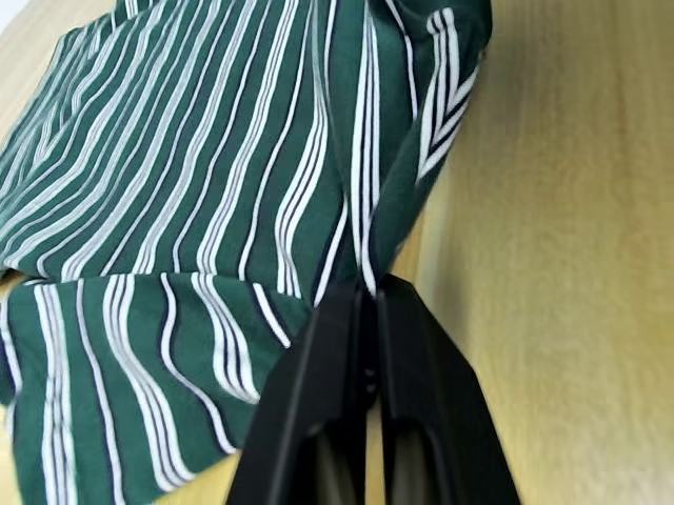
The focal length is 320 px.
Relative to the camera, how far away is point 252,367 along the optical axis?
12.2cm

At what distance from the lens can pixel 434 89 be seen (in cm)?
10.6

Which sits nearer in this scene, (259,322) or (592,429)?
(592,429)

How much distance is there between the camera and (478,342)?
0.108 m

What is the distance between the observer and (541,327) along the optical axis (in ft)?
0.338

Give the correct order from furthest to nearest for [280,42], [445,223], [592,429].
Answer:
[280,42] > [445,223] > [592,429]

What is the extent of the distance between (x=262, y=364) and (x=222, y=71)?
17.9 centimetres

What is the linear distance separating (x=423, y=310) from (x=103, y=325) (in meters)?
0.158

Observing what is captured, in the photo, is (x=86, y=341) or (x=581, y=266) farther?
(x=86, y=341)

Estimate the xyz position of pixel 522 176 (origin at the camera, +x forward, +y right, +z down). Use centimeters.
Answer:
(12.0, 6.7, -3.5)

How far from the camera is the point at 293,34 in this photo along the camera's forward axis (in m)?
0.180

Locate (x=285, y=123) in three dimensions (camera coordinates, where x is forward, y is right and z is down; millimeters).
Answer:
(160, -29, -73)

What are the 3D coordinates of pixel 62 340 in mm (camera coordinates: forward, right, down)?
(160, -142, 35)

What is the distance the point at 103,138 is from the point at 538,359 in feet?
0.954

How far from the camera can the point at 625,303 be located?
0.315 ft

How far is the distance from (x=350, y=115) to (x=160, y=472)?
0.157 metres

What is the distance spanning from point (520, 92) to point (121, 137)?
24.1 centimetres

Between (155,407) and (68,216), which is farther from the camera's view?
(68,216)

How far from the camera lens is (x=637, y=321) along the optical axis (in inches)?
3.69

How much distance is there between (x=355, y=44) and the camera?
136 mm

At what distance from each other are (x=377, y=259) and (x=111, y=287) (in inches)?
5.84

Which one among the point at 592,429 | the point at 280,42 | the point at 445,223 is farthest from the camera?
the point at 280,42

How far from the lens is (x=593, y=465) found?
8.8 centimetres
